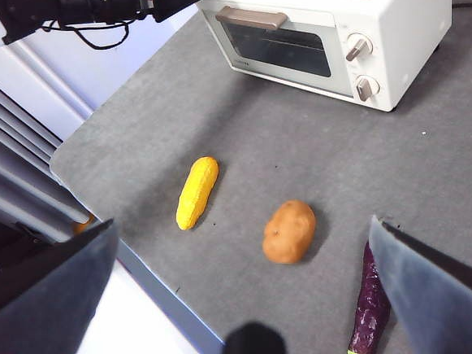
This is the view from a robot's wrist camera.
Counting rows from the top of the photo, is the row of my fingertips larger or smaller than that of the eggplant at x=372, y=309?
The row number is smaller for the fingertips.

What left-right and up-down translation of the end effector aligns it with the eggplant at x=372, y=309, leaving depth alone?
Jog 137 millimetres right and 232 millimetres down.

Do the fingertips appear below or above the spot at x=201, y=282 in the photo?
In the photo, the fingertips are above the spot at x=201, y=282.

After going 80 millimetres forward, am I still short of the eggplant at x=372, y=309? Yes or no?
Yes

